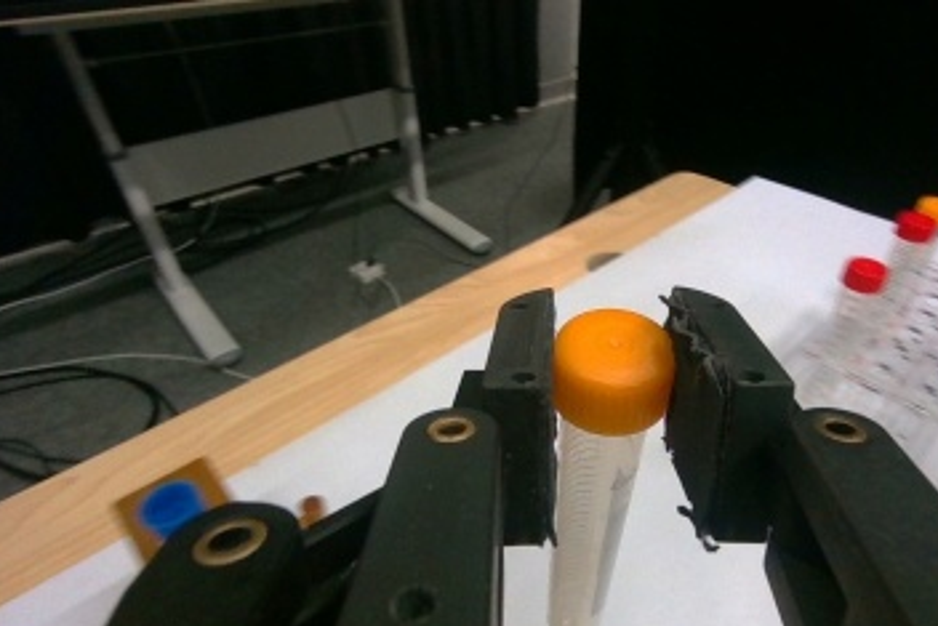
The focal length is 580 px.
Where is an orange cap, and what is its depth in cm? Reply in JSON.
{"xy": [611, 368], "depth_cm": 8.7}
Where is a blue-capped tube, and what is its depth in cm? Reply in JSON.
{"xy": [169, 510], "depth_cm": 18.1}
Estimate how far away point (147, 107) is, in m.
1.58
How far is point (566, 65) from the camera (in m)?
2.78
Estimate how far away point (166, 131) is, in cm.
159.2
